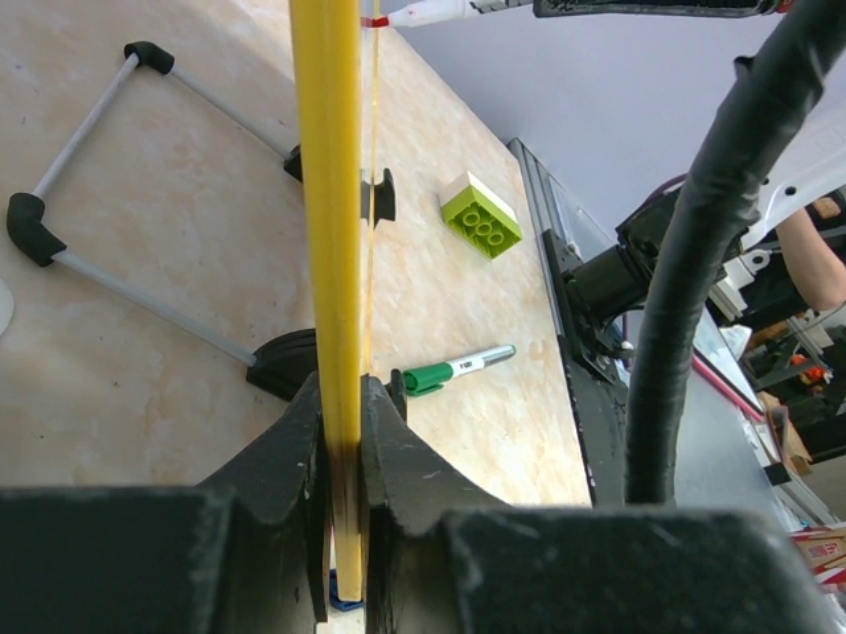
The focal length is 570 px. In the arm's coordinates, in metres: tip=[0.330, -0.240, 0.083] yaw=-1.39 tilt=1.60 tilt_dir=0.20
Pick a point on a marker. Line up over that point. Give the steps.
Marker: pixel (424, 379)
Going straight down, the gripper lands at: (207, 487)
Offset right in the image ≈ 0.109 m
Offset up in the image ≈ 0.093 m
Image right, in the arm's axes = (cos(yaw), sin(yaw)) = (cos(-1.39), sin(-1.39)) = (0.180, -0.984)
Image up, in the arm's axes = (-sin(yaw), cos(yaw)) = (0.984, 0.180)
Move = offset right * image right + offset up * image up = 0.109 * (0.180, -0.984) + 0.093 * (0.984, 0.180) = (0.111, -0.091) m
Goal = tip + move = (0.330, -0.240) + (0.111, -0.091) = (0.441, -0.331) m
Length of the move = sqrt(0.111^2 + (-0.091)^2) = 0.144 m
Already lined up (within 0.02 m)? 0.144 >= 0.02, so no
